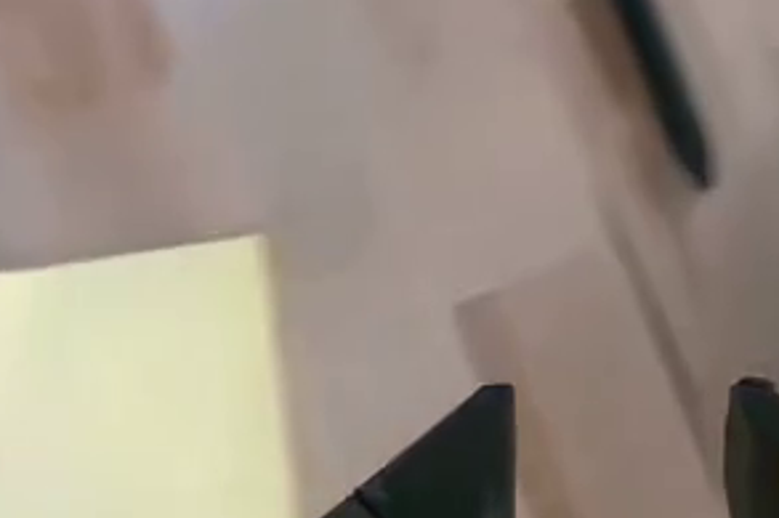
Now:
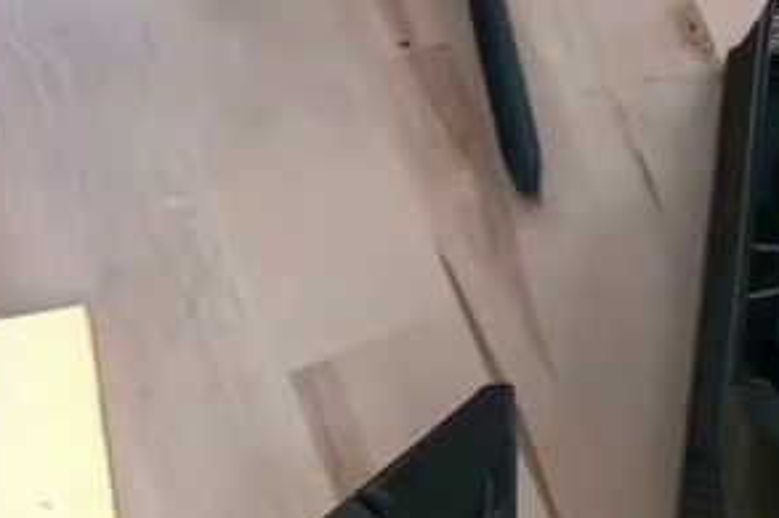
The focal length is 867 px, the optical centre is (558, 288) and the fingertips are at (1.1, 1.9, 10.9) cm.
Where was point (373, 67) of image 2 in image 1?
[534, 8]
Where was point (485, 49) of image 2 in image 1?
[628, 7]
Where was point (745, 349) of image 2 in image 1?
out of view
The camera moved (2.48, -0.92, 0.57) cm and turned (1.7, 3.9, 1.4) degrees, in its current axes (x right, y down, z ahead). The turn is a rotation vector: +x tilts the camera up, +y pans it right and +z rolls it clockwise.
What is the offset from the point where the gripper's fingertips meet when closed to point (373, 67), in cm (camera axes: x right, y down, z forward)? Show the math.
Match in image 1: (534, 8)
Lens distortion: small
With the camera's turn undone = (534, 8) rotated by (-1.7, -3.9, -1.4) degrees = (469, 36)
Parallax in x = 469 - 373 = 96 px
Pixels from centre = 469 - 558 = -89 px
Depth = (focal length * move right - pixels from centre * move ahead) / parallax = (867 * 2.48 - (-89) * 0.57) / 96 = (2150.16 - (-50.73)) / 96 = 2200.89 / 96 = 22.9 cm
Right of the camera = (x - centre x) * depth / focal length = (373 - 558) * 22.9 / 867 = -4.9 cm
Down from the camera = (y - centre y) * depth / focal length = (67 - 288) * 22.9 / 867 = -5.8 cm
Offset = (right, down, depth) - fingertips = (-4.9, -5.8, 22.9) - (1.1, 1.9, 10.9) = (-6.0, -7.7, 12.0) cm
Between the fingers? no
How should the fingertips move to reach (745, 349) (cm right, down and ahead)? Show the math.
Match in image 1: out of view, so can't triangulate
Depth by eye ≈ 20.0 cm
Right of the camera = (x - centre x) * depth / focal length = (745 - 558) * 20.0 / 867 = 4.3 cm
Down from the camera = (y - centre y) * depth / focal length = (349 - 288) * 20.0 / 867 = 1.4 cm
Offset = (right, down, depth) - fingertips = (4.3, 1.4, 20.0) - (1.1, 1.9, 10.9) = (3.2, -0.5, 9.1) cm
Between the fingers? no
